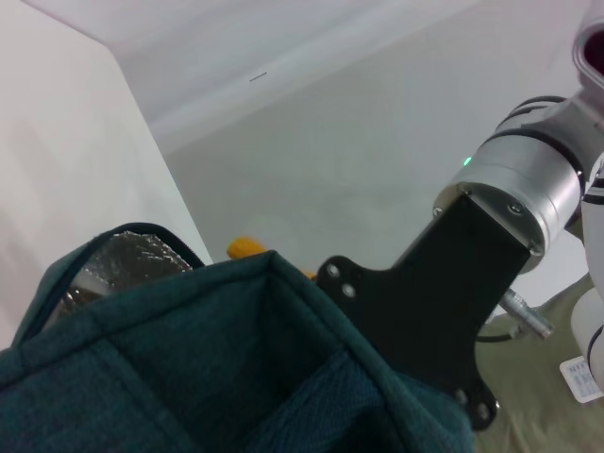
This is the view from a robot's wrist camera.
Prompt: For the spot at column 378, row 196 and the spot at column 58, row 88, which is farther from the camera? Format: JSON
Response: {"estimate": "spot at column 378, row 196"}

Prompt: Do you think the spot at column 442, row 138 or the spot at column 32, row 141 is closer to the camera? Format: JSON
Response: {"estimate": "spot at column 32, row 141"}

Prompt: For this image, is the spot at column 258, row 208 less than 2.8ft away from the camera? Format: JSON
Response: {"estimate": false}

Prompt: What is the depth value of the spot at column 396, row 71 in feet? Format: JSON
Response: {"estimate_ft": 5.0}

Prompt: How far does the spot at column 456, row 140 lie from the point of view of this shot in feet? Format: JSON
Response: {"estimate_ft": 5.1}

